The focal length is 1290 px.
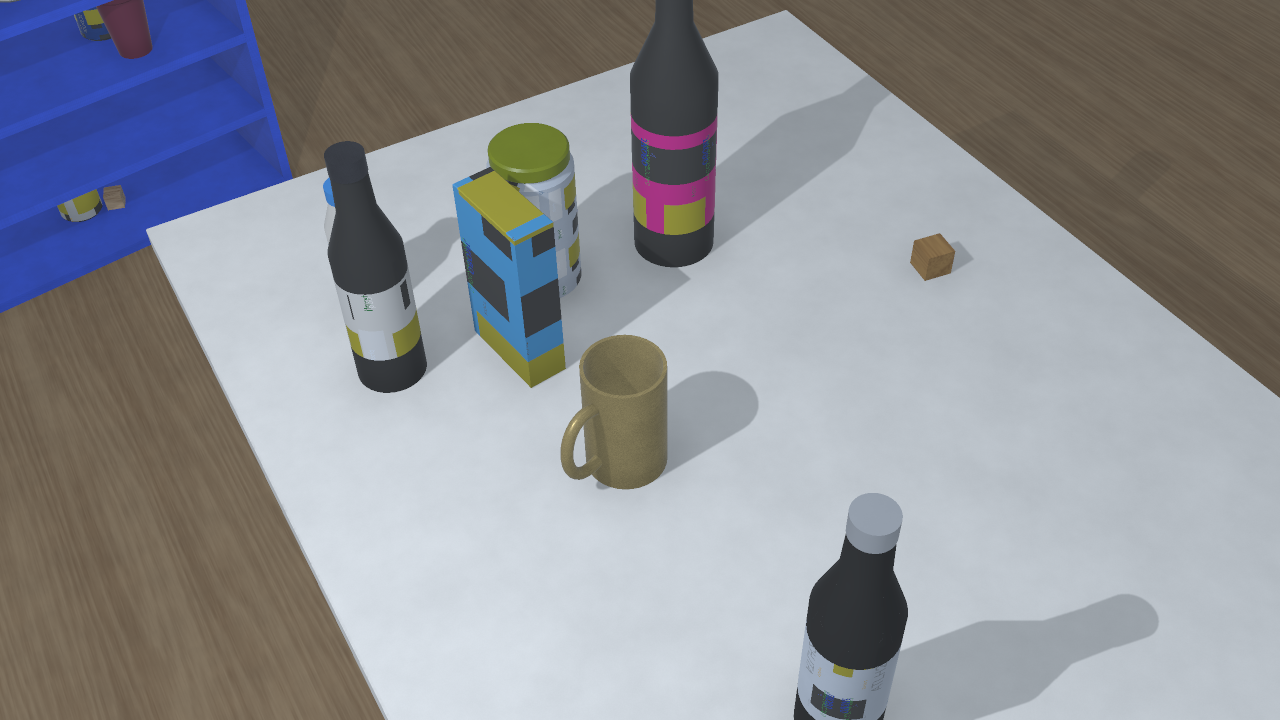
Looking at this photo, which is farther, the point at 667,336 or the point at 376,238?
the point at 667,336

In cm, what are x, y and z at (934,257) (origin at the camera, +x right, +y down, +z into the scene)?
(26.7, -9.3, 117.5)

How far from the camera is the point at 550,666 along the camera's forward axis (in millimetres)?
921

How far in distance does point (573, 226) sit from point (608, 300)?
82mm

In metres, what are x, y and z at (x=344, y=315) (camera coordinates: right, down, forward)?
(-0.242, -0.036, 1.058)

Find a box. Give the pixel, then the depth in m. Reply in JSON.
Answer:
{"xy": [511, 275], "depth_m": 1.025}

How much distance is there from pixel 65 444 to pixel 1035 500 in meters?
1.572

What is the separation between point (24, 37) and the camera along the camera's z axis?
223.4 cm

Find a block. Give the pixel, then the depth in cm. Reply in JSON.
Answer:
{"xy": [932, 256], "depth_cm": 117.5}

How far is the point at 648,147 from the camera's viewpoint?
1.122 m

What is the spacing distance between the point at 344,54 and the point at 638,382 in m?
1.973

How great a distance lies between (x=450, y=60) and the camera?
275.0 cm

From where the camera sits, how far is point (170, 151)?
2.268 m

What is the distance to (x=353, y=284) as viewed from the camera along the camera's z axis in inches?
40.07

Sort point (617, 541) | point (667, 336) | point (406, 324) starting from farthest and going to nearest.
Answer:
point (667, 336) → point (406, 324) → point (617, 541)

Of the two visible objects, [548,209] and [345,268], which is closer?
[345,268]

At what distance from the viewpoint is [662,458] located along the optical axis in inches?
40.52

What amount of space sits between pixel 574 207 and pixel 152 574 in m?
1.058

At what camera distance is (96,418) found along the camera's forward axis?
2058 mm
